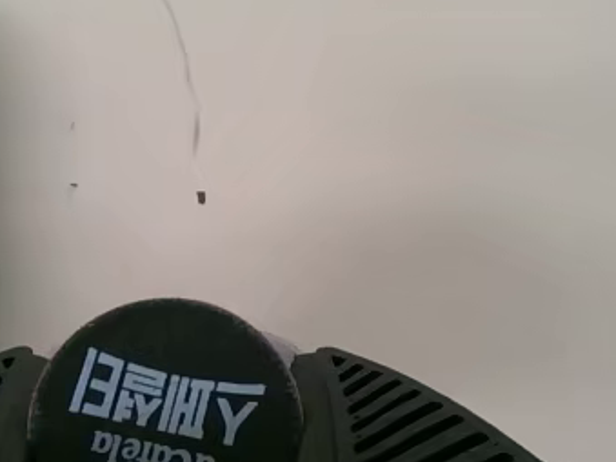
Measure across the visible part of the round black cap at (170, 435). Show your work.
True size ≈ 3.8 cm
Endpoints: (31, 411), (294, 458)
Apparent size = √((294 - 31)² + (458 - 411)²) = 267 px
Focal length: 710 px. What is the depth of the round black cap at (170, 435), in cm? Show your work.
Depth = focal length × true size / apparent size = 710 × 3.8 / 267 = 10.1 cm
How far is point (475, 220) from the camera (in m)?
0.338
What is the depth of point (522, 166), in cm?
35.1
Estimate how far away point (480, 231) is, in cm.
33.7
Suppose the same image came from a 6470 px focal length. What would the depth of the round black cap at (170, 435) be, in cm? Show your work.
Depth = focal length × true size / apparent size = 6470 × 3.8 / 267 = 92.1 cm
